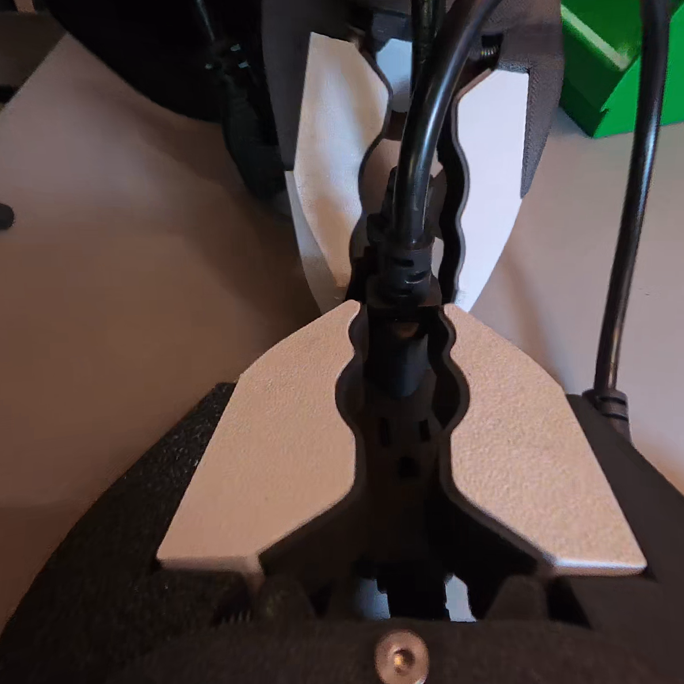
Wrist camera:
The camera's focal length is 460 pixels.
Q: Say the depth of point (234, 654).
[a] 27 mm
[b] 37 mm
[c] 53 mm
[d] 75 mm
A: [c]
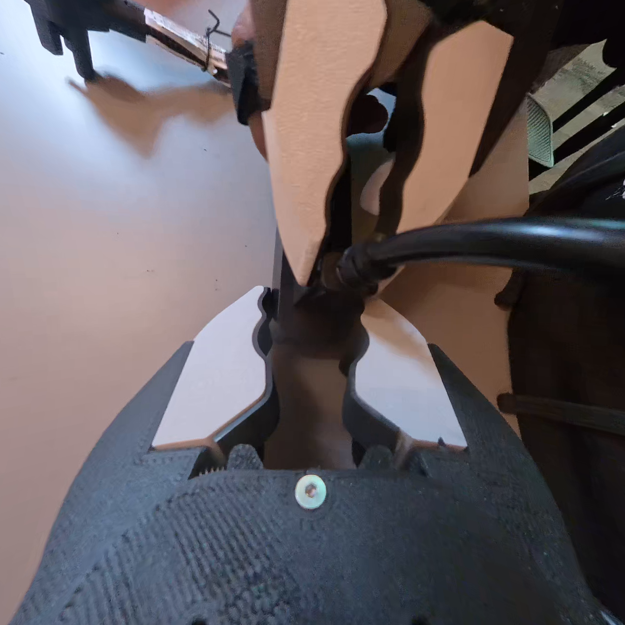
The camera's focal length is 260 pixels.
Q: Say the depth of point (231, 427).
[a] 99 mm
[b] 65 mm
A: [b]
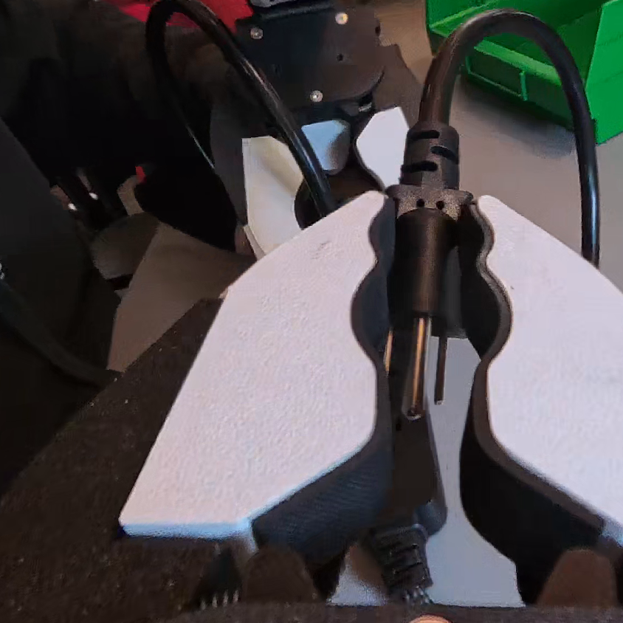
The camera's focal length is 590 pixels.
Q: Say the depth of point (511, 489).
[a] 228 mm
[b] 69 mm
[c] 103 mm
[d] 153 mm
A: [b]
